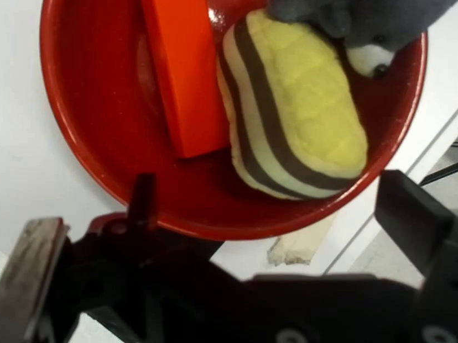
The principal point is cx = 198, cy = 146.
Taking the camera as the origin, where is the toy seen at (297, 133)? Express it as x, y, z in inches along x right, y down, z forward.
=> (1.6, -0.2, 6.3)
